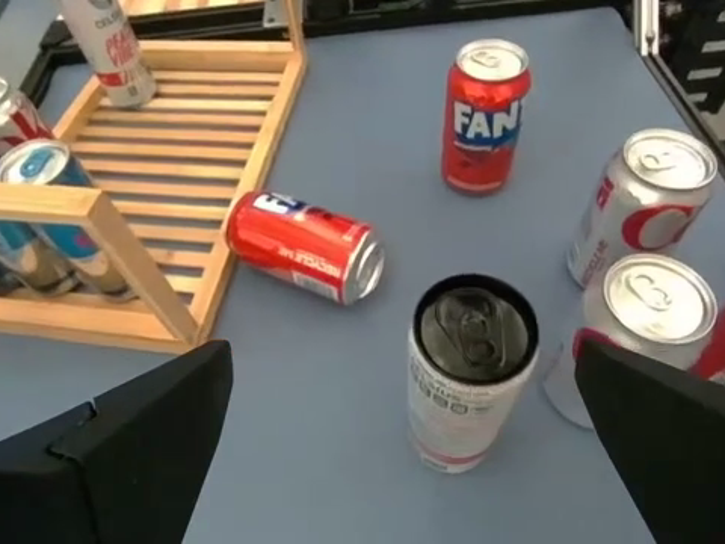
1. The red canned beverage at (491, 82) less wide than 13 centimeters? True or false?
True.
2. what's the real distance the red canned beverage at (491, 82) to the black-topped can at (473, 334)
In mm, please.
237 millimeters.
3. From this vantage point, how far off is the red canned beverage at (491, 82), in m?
0.372 meters.
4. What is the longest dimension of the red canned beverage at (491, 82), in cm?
13.0 centimeters.
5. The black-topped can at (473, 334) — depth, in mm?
219 millimeters.
